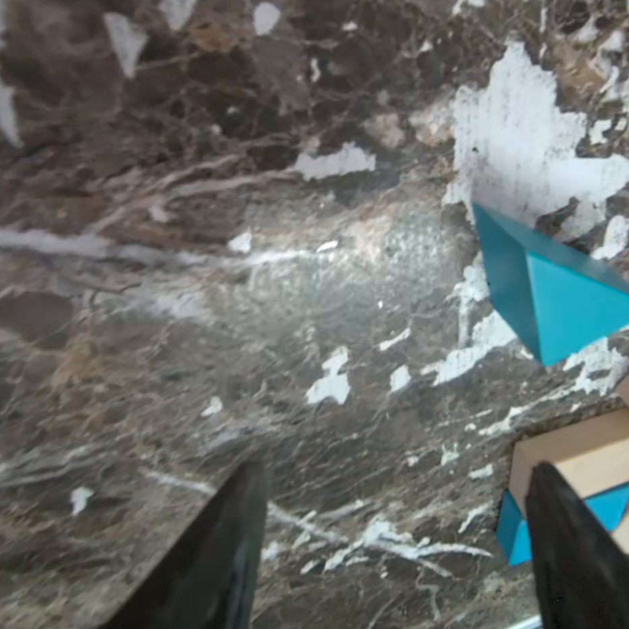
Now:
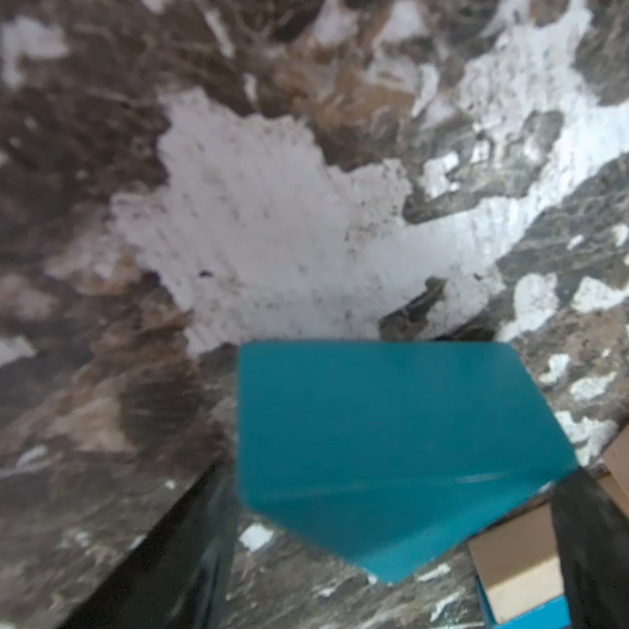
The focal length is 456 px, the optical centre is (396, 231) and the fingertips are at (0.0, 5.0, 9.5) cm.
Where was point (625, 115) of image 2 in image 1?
out of view
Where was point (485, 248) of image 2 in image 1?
[604, 187]
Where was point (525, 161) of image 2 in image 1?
out of view
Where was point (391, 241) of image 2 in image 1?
[564, 164]
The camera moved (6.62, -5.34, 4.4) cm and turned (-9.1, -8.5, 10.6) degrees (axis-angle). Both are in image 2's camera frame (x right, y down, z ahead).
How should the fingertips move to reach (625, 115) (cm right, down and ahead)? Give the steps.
Match in image 1: out of view, so can't triangulate
Estimated depth ~ 8.2 cm
Right of the camera = (x - centre x) * depth / focal length = (625 - 396) * 8.2 / 456 = 4.1 cm
Down from the camera = (y - centre y) * depth / focal length = (115 - 231) * 8.2 / 456 = -2.1 cm
From the fingertips = (right, down, depth) - fingertips = (4.1, -2.1, 8.2) - (0.0, 5.0, 9.5) = (4.1, -7.1, -1.3) cm
Would closing now pinch that exact spot? no
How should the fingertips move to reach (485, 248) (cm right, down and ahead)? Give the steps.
Match in image 1: (604, 187)
Lens distortion: small
With the camera's turn undone = (604, 187) rotated by (9.1, 8.5, -10.6) degrees = (681, 56)
Disparity in x = 681 - 485 = 196 px
Pixels from centre = 681 - 396 = 285 px
Depth = (focal length * move right - pixels from centre * move ahead) / disparity = (456 * 6.62 - 285 * 4.4) / 196 = (3018.72 - 1254) / 196 = 1764.72 / 196 = 9.0 cm
Right of the camera = (x - centre x) * depth / focal length = (485 - 396) * 9.0 / 456 = 1.8 cm
Down from the camera = (y - centre y) * depth / focal length = (248 - 231) * 9.0 / 456 = 0.3 cm
From the fingertips = (right, down, depth) - fingertips = (1.8, 0.3, 9.0) - (0.0, 5.0, 9.5) = (1.8, -4.7, -0.5) cm
Would closing now pinch that exact spot? no
